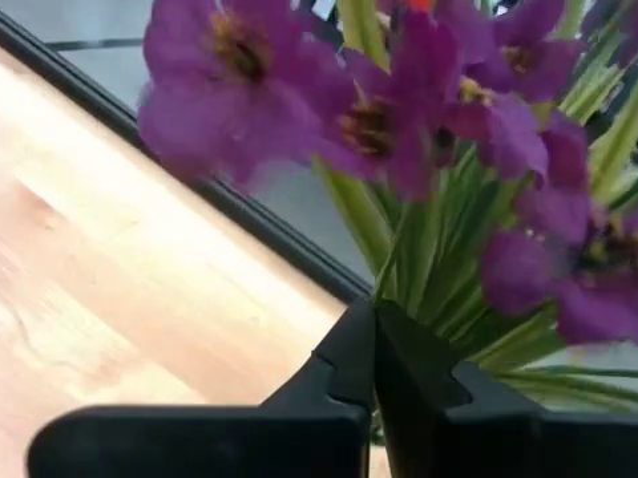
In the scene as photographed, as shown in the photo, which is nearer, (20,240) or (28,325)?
(28,325)

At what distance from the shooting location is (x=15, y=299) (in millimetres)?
272

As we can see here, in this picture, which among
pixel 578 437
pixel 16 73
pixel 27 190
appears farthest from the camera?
pixel 16 73

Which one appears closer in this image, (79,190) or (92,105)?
(79,190)

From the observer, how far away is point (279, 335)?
349 mm

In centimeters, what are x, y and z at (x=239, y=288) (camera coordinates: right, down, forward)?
(-6.6, 4.2, 36.5)

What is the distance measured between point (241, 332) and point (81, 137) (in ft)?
0.78

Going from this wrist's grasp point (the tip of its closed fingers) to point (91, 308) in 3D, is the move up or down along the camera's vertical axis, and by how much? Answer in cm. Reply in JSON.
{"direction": "down", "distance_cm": 2.8}

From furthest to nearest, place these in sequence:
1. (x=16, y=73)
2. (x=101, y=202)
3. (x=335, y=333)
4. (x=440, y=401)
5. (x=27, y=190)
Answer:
1. (x=16, y=73)
2. (x=101, y=202)
3. (x=27, y=190)
4. (x=335, y=333)
5. (x=440, y=401)

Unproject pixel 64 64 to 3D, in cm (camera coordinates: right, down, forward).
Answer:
(-25.2, -17.3, 43.4)

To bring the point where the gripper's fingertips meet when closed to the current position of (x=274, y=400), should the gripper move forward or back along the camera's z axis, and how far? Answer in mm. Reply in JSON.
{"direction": "back", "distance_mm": 49}

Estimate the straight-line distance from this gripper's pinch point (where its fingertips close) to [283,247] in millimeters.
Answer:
310

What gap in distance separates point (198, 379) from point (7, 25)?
1.352 feet

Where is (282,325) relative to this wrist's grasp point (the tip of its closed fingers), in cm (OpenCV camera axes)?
(-4.4, 5.3, 24.9)

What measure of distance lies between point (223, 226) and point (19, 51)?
27.1 centimetres

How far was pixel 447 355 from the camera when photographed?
74mm

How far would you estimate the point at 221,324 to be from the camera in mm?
331

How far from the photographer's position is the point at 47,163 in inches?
14.17

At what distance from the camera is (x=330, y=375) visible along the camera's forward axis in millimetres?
66

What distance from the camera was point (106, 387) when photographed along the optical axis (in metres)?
0.26

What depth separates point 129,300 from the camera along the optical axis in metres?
0.31

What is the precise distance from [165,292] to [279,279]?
10.5cm

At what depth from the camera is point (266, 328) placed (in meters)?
0.35

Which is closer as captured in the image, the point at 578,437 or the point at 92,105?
the point at 578,437

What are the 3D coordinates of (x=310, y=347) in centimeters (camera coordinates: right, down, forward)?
(-0.7, 9.0, 35.5)

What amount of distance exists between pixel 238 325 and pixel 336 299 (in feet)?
0.36

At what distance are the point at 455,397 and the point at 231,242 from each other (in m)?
0.35
